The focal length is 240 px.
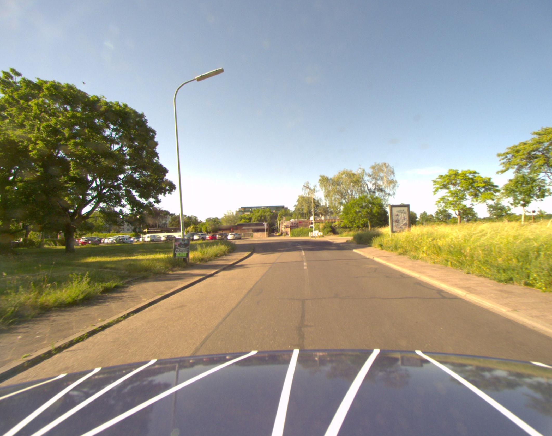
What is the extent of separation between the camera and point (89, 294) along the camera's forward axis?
6.43m

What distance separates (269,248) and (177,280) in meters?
14.1

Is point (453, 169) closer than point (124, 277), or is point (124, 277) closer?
point (124, 277)

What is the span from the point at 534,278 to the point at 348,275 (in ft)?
15.1

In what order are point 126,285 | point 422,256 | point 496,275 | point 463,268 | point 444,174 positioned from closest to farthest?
point 496,275 → point 463,268 → point 126,285 → point 422,256 → point 444,174

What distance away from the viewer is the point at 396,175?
42.9 m

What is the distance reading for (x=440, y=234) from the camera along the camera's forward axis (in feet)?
39.3

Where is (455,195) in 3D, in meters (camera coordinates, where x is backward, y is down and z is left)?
(-37.02, -3.72, -29.87)

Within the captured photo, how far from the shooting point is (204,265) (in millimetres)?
12268

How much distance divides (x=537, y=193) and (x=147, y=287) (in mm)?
22161

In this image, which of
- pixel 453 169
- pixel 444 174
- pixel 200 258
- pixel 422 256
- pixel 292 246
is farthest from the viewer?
pixel 444 174

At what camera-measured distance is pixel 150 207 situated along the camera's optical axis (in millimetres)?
21225

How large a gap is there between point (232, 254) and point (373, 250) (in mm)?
9996

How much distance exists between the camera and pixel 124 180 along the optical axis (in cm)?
2541

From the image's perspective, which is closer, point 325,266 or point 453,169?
point 325,266

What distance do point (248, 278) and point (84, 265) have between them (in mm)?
10403

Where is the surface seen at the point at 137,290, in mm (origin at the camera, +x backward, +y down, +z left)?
(-7406, 2182, 4081)

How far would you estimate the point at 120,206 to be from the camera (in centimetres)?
1969

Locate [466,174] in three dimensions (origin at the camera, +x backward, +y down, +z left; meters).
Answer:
(-36.33, -7.13, -31.02)

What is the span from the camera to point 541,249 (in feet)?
19.7

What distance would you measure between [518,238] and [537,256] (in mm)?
1688

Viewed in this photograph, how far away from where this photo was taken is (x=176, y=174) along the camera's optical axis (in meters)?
11.2

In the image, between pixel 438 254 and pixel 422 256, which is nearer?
pixel 438 254
